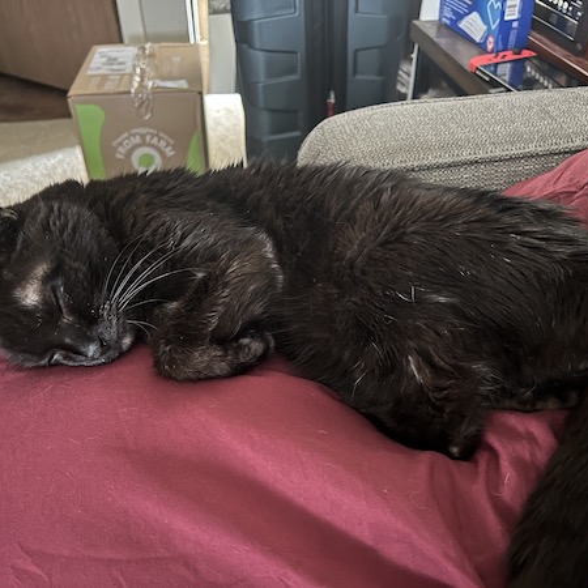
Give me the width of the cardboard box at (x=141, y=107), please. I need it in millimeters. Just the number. 310
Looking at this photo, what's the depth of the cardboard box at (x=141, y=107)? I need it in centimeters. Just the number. 190.1
